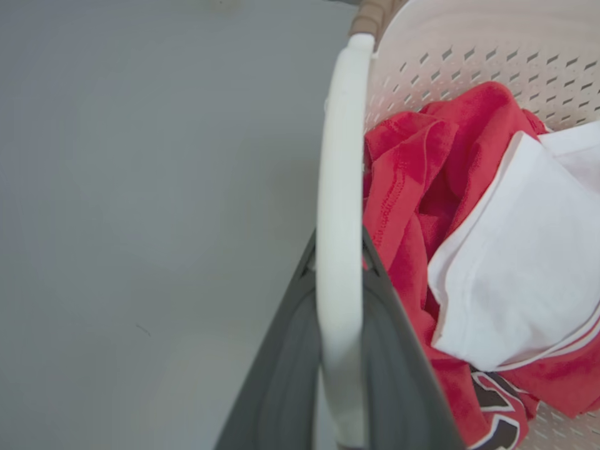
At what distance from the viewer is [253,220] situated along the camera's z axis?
0.252m

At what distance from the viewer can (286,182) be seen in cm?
25.4

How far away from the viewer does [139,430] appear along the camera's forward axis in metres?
0.230

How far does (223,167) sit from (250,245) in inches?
2.70

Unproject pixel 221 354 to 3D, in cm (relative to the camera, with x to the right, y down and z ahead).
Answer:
(-5.9, 9.9, 24.0)

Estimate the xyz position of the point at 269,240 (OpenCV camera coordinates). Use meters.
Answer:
(-0.024, 0.012, 0.251)

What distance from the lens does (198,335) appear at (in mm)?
241

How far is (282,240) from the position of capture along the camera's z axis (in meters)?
0.250

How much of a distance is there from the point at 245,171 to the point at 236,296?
0.331 feet

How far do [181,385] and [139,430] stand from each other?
0.042 m

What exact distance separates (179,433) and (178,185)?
0.186m

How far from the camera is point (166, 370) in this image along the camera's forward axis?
0.236 metres

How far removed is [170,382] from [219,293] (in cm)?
7.3

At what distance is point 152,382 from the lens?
23.4cm

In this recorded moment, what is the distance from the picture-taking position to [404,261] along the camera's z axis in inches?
5.31

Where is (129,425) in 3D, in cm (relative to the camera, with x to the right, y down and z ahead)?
(-12.3, 14.6, 22.9)

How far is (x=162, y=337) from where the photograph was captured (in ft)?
0.779
